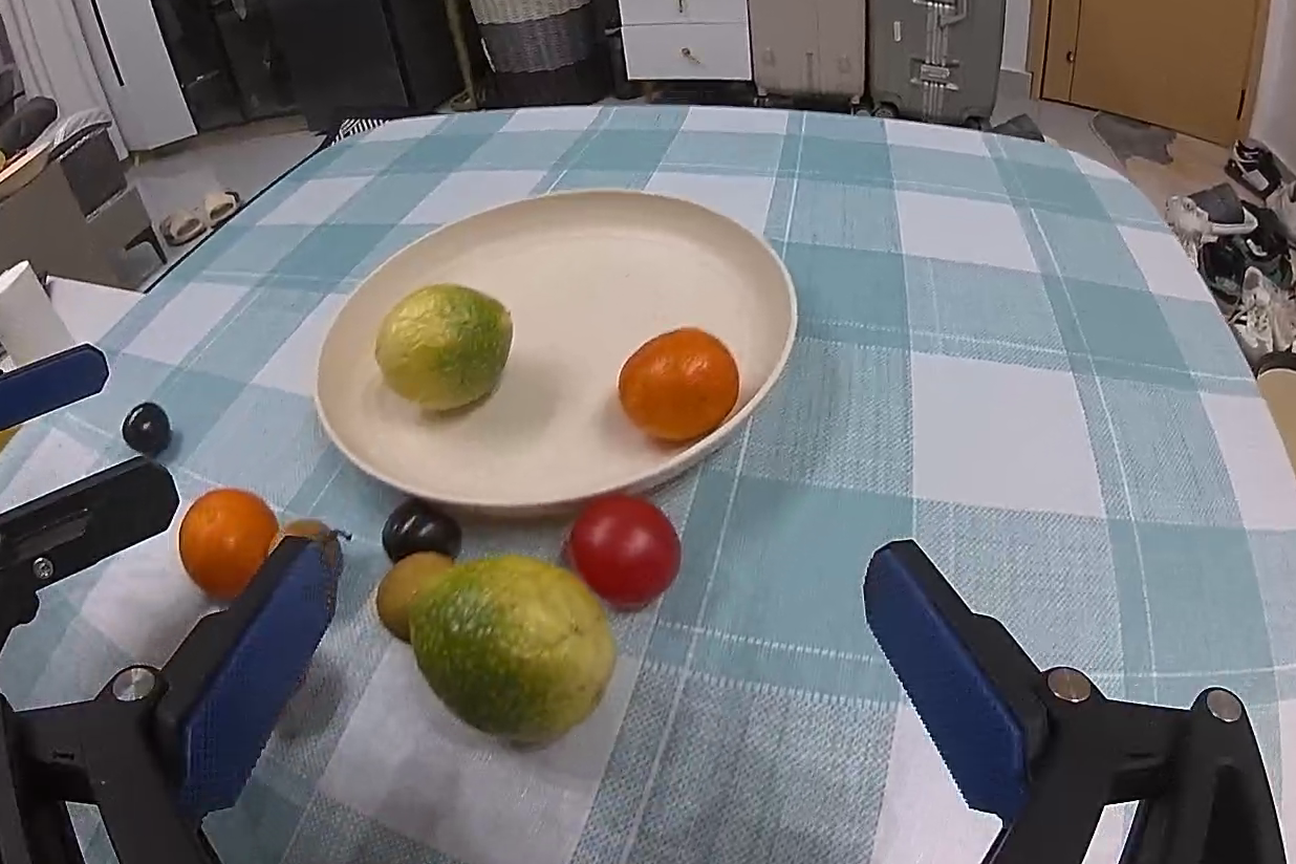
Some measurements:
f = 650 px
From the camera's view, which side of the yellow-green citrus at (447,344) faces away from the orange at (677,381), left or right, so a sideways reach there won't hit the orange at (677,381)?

left

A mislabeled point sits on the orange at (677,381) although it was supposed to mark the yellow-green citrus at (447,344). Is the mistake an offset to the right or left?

right

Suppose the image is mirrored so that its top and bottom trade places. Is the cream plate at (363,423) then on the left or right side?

left

